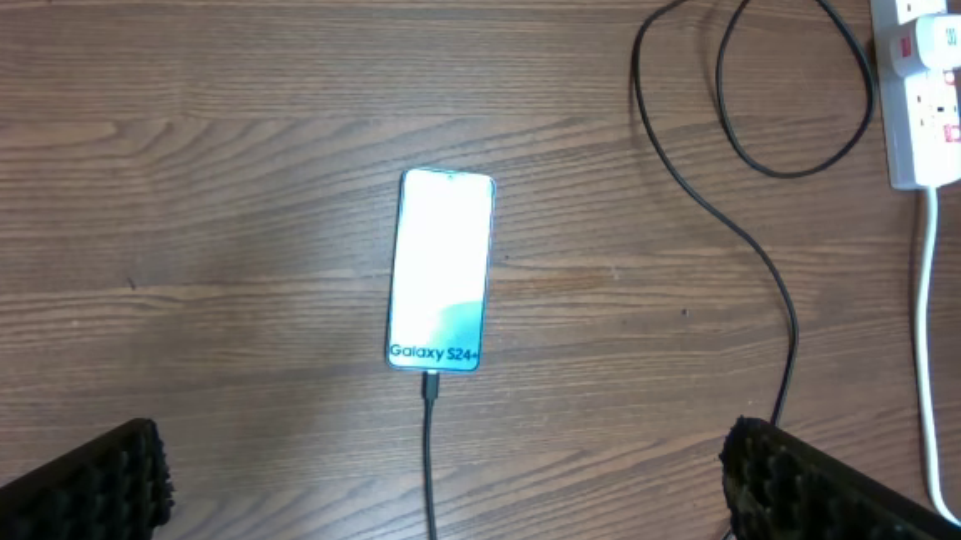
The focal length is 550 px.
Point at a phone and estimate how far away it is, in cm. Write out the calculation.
Position in the image: (447, 198)
Edge pixels: (432, 369), (449, 171)
Size in pixels = √((449 − 432)² + (369 − 171)²) = 199 px
True size ≈ 15.8 cm
Depth = focal length × true size ÷ size in pixels = 550 × 15.8 ÷ 199 = 43.7 cm
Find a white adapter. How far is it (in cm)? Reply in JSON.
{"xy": [918, 50], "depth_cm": 47.8}
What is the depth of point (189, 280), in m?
0.405
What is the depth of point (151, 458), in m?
0.090
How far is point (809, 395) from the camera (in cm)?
50.3
